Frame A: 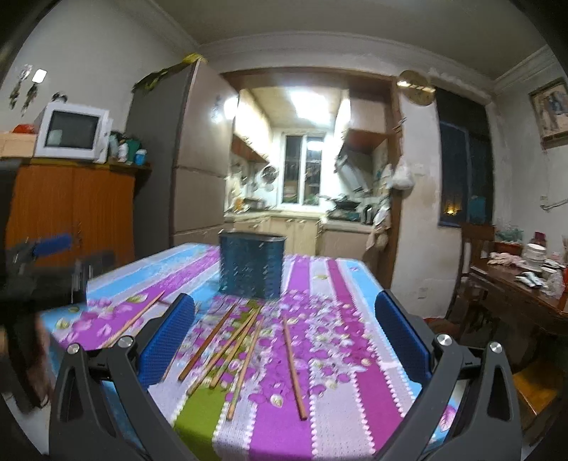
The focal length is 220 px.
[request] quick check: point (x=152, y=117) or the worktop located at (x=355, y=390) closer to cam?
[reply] The worktop located at (x=355, y=390).
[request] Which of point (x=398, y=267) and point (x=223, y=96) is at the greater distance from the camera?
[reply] Point (x=398, y=267).
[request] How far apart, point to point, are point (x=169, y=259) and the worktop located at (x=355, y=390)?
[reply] Approximately 2.3 ft.
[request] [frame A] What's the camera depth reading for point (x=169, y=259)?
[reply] Approximately 2.2 ft.
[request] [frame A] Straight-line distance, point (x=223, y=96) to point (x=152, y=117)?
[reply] Approximately 1.7 ft.
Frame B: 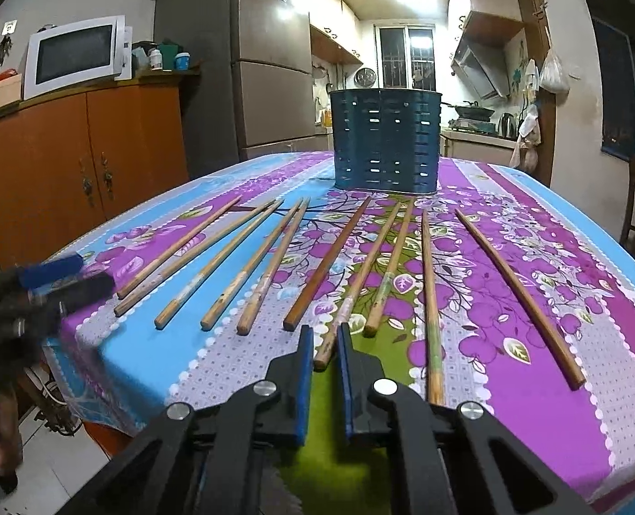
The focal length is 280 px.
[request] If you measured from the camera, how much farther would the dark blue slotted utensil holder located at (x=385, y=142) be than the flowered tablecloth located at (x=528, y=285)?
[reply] Approximately 0.6 ft.
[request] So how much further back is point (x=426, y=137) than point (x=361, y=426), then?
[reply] Approximately 0.8 ft.
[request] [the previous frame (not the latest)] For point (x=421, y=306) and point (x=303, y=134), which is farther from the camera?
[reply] Point (x=303, y=134).
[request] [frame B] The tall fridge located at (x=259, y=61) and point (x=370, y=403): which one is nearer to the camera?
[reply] Point (x=370, y=403).
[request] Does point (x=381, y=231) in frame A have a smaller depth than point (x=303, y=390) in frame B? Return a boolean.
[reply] False
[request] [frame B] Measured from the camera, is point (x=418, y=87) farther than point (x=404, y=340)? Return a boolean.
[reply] True
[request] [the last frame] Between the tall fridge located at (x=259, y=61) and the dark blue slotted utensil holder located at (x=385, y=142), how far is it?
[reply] Approximately 2.9 ft.
